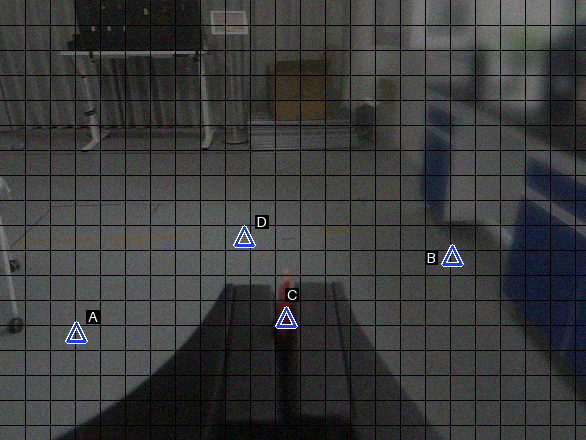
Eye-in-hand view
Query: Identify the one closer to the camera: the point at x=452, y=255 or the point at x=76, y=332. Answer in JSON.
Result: {"result": "point at x=76, y=332"}
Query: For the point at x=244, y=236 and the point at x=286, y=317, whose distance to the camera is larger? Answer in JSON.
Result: {"result": "point at x=244, y=236"}
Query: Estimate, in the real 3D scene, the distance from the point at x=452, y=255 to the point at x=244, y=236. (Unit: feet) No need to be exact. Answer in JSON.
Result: {"result_ft": 3}
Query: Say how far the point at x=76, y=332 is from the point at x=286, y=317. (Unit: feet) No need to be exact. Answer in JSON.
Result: {"result_ft": 6}
